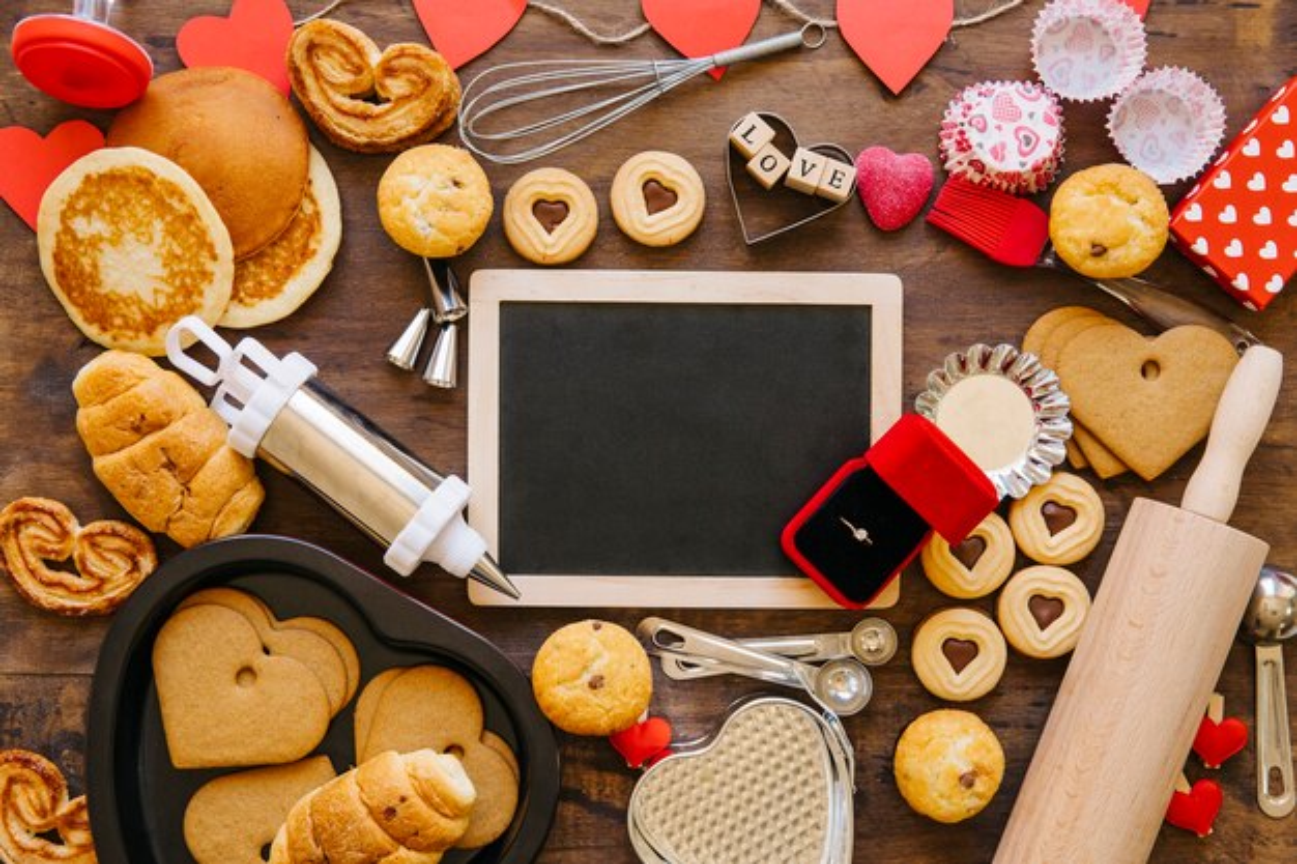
In real life, the silicone pastry brush is about 16.7 cm long.
The breadth of the red ring box located at (887,510) is about 5.3 cm.
A gripper closing on the pancake located at (133,249) needs an opening of about 10.0 cm.
